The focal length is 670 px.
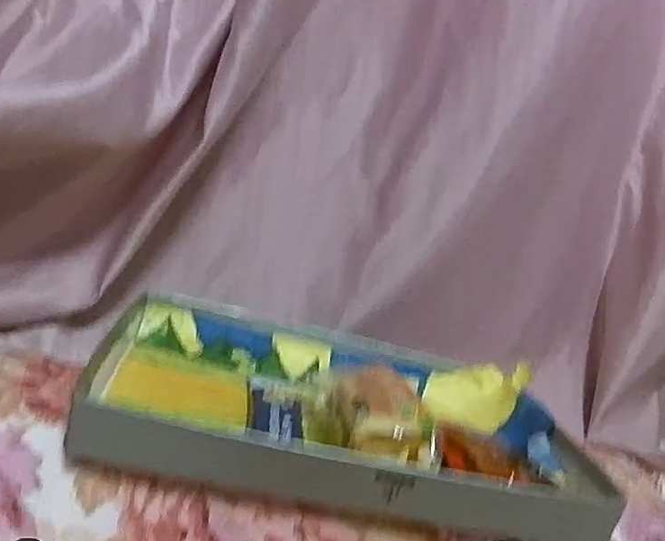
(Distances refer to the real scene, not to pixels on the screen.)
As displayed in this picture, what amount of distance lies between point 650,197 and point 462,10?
0.34m

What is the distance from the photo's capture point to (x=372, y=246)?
664 mm

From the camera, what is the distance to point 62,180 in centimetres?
45.7

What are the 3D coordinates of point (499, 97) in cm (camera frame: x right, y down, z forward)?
(16.6, -17.5, 64.2)

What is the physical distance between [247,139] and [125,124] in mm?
210

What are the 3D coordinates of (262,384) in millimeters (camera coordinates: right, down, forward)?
(-52, 85, 497)

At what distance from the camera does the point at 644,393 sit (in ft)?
2.72

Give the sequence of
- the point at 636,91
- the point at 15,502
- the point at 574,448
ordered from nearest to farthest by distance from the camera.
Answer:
the point at 15,502 < the point at 574,448 < the point at 636,91

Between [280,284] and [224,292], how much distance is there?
55 millimetres

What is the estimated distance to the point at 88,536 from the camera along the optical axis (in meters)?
0.35

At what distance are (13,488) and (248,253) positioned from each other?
0.36 meters

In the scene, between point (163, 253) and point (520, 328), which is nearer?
point (163, 253)

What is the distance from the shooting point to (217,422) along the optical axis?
0.43 meters

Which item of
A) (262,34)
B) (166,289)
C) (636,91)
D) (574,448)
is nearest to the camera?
(574,448)

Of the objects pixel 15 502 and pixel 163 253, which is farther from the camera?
pixel 163 253

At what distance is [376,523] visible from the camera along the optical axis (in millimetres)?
388

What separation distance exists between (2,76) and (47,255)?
15.4 cm

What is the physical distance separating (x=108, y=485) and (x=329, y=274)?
1.144 ft

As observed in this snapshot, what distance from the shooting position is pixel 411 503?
36.0 cm

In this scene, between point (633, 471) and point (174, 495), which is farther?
point (633, 471)

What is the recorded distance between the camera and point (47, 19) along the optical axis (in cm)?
50.7

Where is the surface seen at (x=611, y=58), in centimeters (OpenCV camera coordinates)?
(30.5, -24.1, 67.0)

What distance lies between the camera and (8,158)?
1.346 ft
